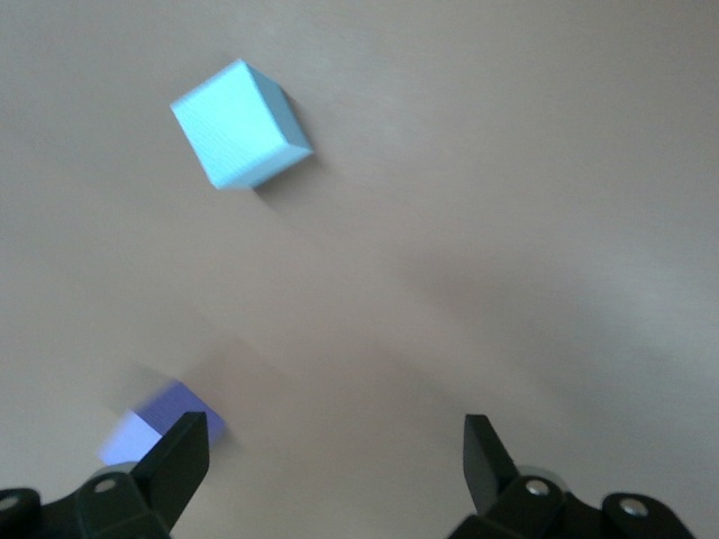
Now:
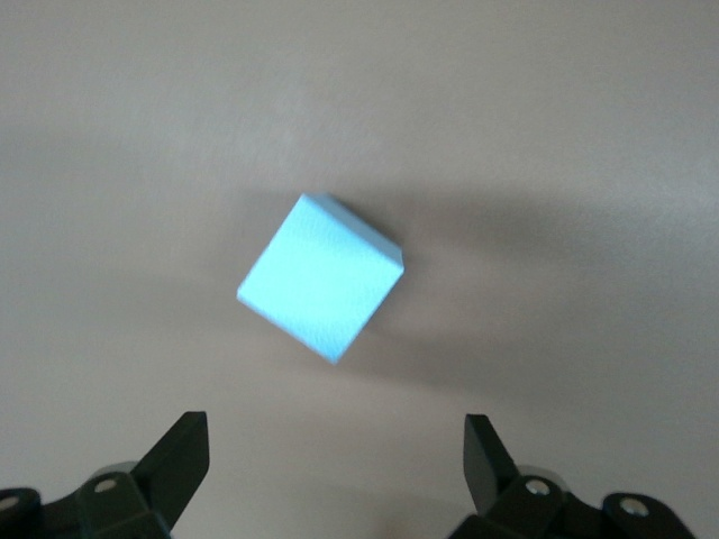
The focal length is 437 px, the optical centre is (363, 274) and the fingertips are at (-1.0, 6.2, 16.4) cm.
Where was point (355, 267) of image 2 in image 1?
[253, 122]
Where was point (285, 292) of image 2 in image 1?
[201, 120]
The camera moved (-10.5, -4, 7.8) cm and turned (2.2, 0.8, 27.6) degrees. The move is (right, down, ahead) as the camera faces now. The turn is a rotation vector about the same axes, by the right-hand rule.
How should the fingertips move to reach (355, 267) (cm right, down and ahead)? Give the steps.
Match in image 1: (253, 122)
Lens distortion: small
Corrected for the turn = (253, 122) rotated by (-2.2, -0.8, -27.6) degrees = (194, 208)
Shift in x = 194 − 355 = -161 px
Pixels from centre = 194 − 363 = -169 px
Depth = (focal length × move right − pixels from centre × move ahead) / shift = (437 × (-10.5) − (-169) × 7.8) / (-161) = (-4588.5 − (-1318.2)) / (-161) = -3270.3 / (-161) = 20.3 cm
Right of the camera = (x − centre x) × depth / focal length = (355 − 363) × 20.3 / 437 = -0.4 cm
Down from the camera = (y − centre y) × depth / focal length = (267 − 274) × 20.3 / 437 = -0.3 cm
Offset = (right, down, depth) − fingertips = (-0.4, -0.3, 20.3) − (-1.0, 6.2, 16.4) = (0.6, -6.5, 3.9) cm
Would closing now pinch that exact spot? no
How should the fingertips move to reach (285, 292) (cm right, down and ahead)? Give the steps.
Match in image 1: (201, 120)
Lens distortion: small
Corrected for the turn = (201, 120) rotated by (-2.2, -0.8, -27.6) degrees = (147, 230)
Shift in x = 147 − 285 = -138 px
Pixels from centre = 147 − 363 = -216 px
Depth = (focal length × move right − pixels from centre × move ahead) / shift = (437 × (-10.5) − (-216) × 7.8) / (-138) = (-4588.5 − (-1684.8)) / (-138) = -2903.7 / (-138) = 21.0 cm
Right of the camera = (x − centre x) × depth / focal length = (285 − 363) × 21.0 / 437 = -3.7 cm
Down from the camera = (y − centre y) × depth / focal length = (292 − 274) × 21.0 / 437 = 0.9 cm
Offset = (right, down, depth) − fingertips = (-3.7, 0.9, 21.0) − (-1.0, 6.2, 16.4) = (-2.7, -5.3, 4.6) cm
Would closing now pinch that exact spot? no
